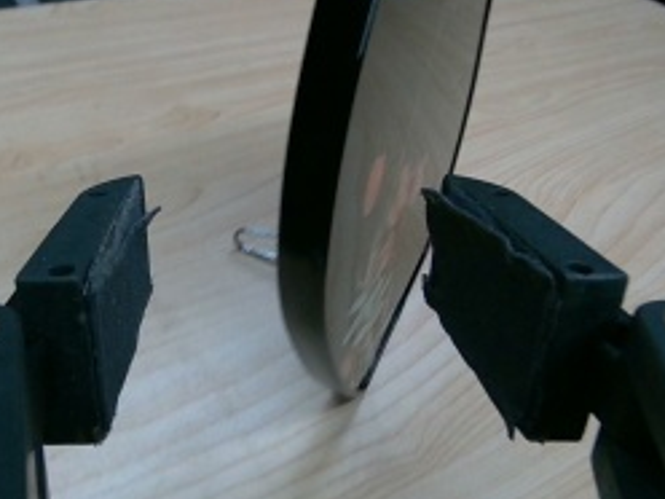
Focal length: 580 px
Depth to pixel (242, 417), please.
Depth: 22.2 centimeters.
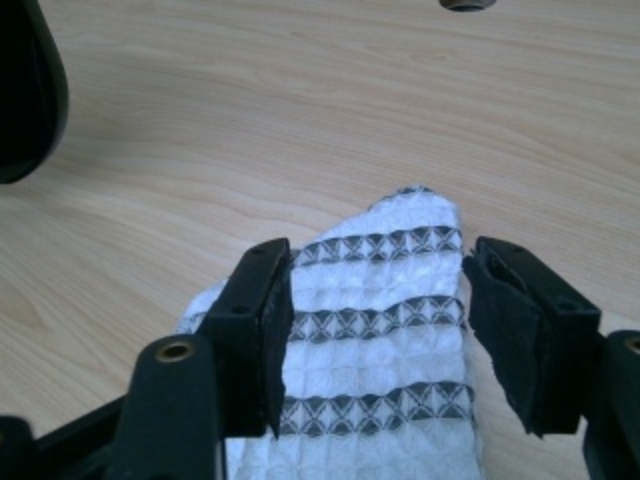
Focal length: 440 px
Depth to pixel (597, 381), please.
Depth: 6.6 centimeters.
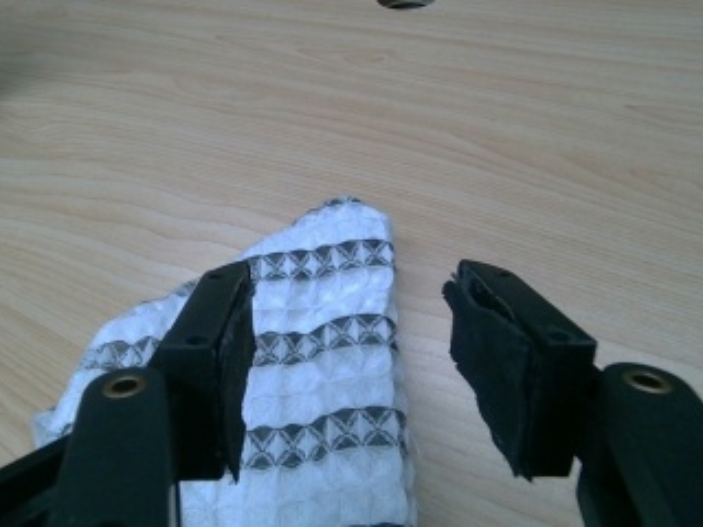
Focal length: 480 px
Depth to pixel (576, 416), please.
Depth: 7.4 centimeters.
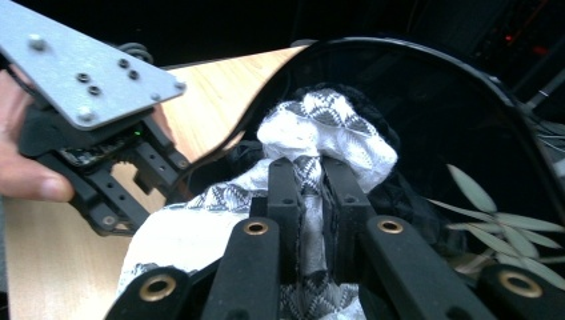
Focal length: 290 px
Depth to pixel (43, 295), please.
Depth: 23.5 centimeters.
